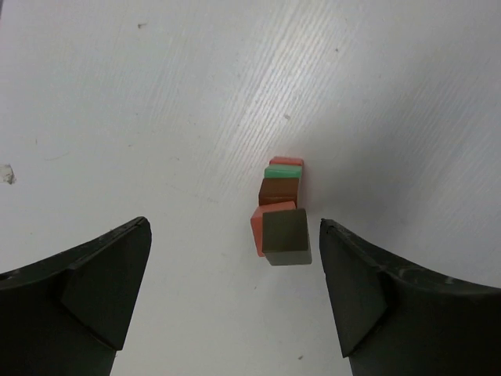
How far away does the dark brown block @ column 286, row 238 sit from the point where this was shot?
~198 mm
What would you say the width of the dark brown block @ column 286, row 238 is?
~30 mm
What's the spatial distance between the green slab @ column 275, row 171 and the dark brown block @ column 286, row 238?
~73 mm
